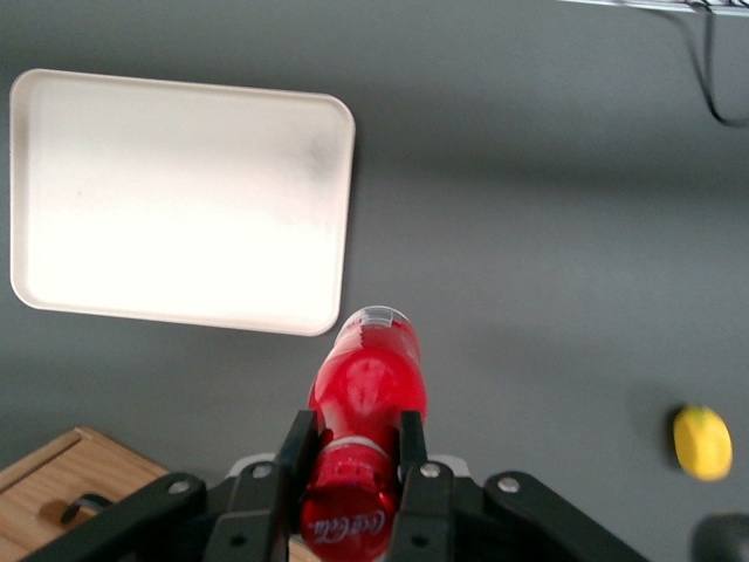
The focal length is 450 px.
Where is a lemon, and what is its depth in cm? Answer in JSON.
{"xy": [702, 443], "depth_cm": 50.3}
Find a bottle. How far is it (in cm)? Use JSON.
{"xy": [363, 398], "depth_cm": 15.6}
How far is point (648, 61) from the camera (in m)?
0.499
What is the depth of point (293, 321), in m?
0.524
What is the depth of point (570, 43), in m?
0.497
